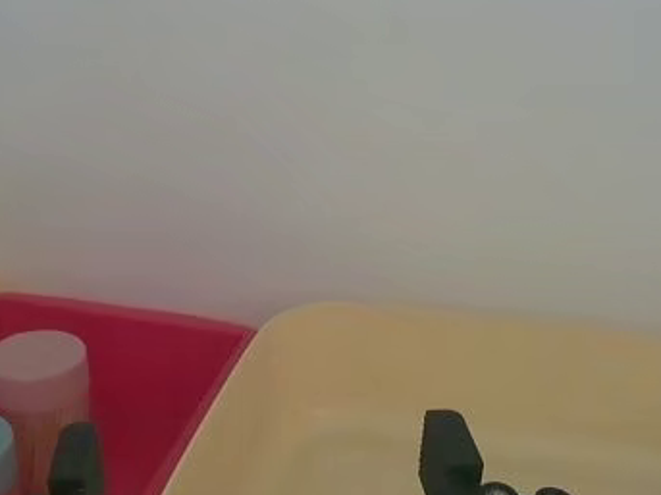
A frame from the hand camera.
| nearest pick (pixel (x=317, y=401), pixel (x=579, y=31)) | Pixel (x=579, y=31) |
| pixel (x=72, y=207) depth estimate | 48 cm |
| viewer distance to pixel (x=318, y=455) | 44 cm |
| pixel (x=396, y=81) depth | 42 cm |
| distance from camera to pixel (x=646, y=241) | 43 cm |
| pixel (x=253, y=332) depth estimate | 43 cm |
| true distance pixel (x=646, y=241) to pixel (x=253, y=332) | 22 cm |
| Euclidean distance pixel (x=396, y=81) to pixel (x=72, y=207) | 22 cm |
